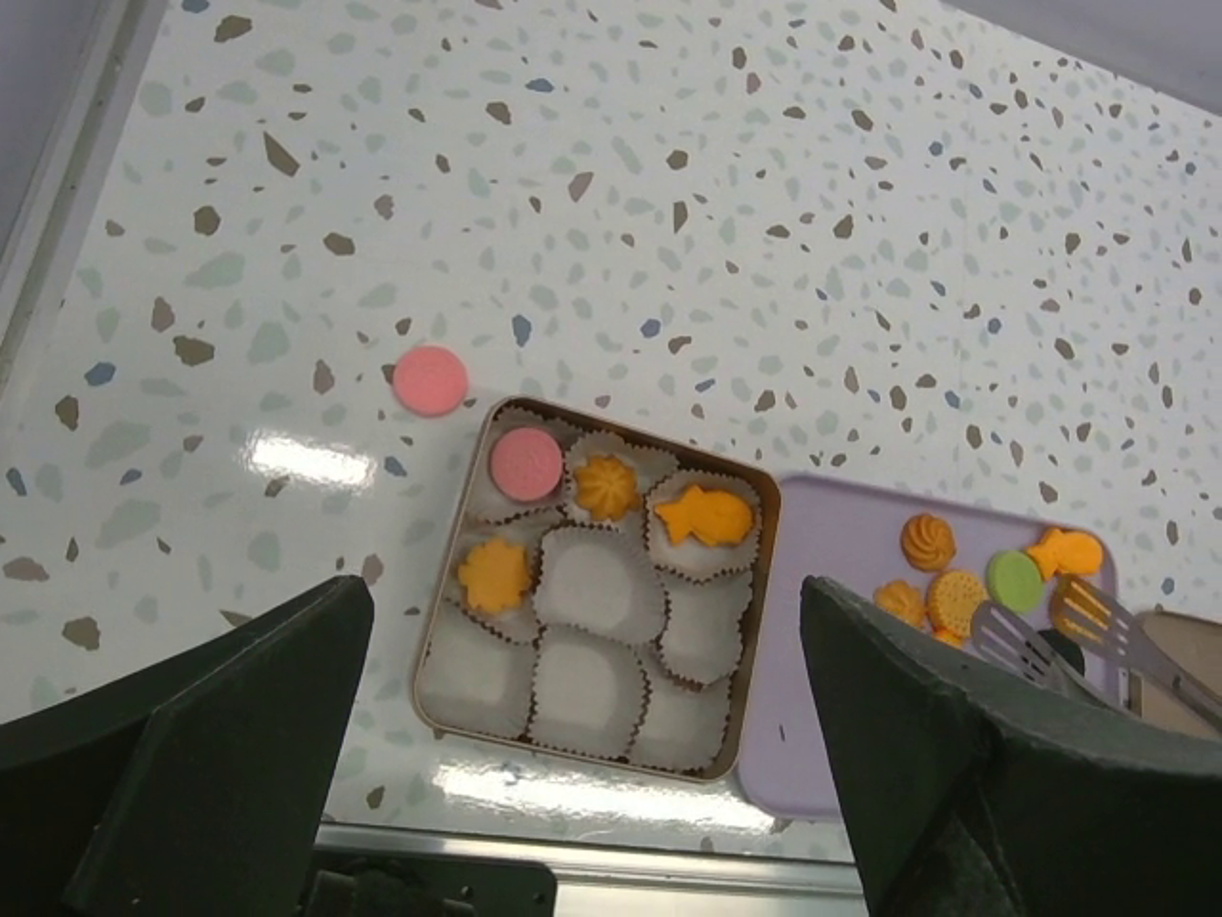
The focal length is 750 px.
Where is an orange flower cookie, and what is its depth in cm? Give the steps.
Position in the image: (495, 572)
Opposite edges: (462, 586), (530, 566)
Span in pixels = sqrt((530 - 462)^2 + (586 - 566)^2) = 71 px
True span ≈ 4.0 cm
Distance from the camera = focal length * true span / span in pixels = 750 * 4.0 / 71 = 42.3 cm
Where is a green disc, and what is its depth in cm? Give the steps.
Position in the image: (1014, 577)
Opposite edges: (1014, 551), (1014, 612)
Span in pixels = 612 - 551 = 61 px
True span ≈ 4.5 cm
Distance from the camera = focal length * true span / span in pixels = 750 * 4.5 / 61 = 55.3 cm
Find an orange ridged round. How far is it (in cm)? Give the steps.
Position in the image: (606, 486)
Opposite edges: (603, 456), (611, 520)
Span in pixels = sqrt((611 - 603)^2 + (520 - 456)^2) = 64 px
True span ≈ 4.0 cm
Distance from the camera = focal length * true span / span in pixels = 750 * 4.0 / 64 = 46.9 cm
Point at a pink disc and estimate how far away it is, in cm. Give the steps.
Position in the image: (524, 459)
Opposite edges: (526, 426), (526, 503)
Span in pixels = 503 - 426 = 77 px
True span ≈ 4.6 cm
Distance from the camera = focal length * true span / span in pixels = 750 * 4.6 / 77 = 44.8 cm
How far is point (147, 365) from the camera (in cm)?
41.7
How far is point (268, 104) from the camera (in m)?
0.466
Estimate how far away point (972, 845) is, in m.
0.080
